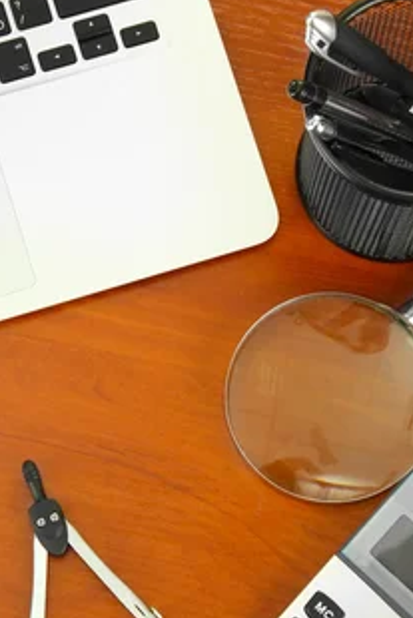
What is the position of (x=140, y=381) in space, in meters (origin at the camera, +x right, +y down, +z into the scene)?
(-0.03, 0.04, 0.59)

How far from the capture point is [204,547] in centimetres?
58

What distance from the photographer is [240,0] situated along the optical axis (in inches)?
24.9

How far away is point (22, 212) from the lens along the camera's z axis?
59 cm

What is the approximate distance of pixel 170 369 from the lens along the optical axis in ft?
1.95

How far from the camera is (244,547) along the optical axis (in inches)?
22.7

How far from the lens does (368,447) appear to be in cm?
59

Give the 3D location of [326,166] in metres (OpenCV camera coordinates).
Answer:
(0.06, -0.07, 0.54)

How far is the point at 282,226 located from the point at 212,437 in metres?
0.12

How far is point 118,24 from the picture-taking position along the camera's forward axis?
60 cm

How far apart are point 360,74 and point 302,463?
198 mm

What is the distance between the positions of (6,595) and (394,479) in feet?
0.68

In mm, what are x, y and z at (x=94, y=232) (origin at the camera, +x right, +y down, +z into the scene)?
(-58, -40, 593)

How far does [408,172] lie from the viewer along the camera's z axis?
1.76 feet

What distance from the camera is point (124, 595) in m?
0.56

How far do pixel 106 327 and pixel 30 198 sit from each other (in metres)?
0.08

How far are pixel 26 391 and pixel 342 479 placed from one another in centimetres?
17
